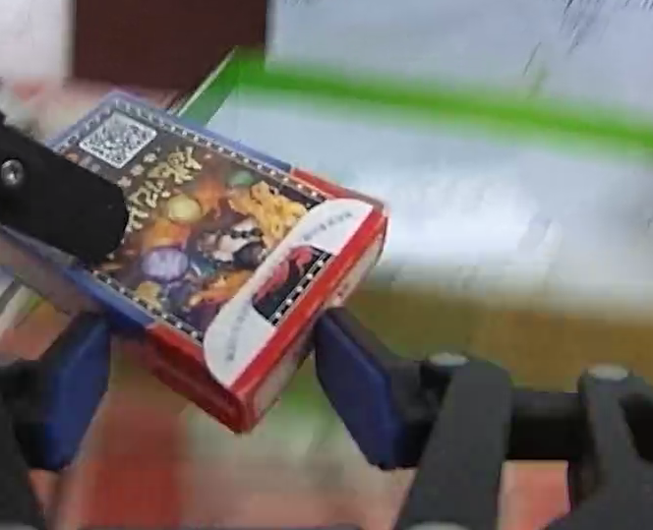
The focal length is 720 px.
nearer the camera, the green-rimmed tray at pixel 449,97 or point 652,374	Point 652,374.
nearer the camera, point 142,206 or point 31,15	Point 142,206.
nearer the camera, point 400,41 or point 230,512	Point 230,512.
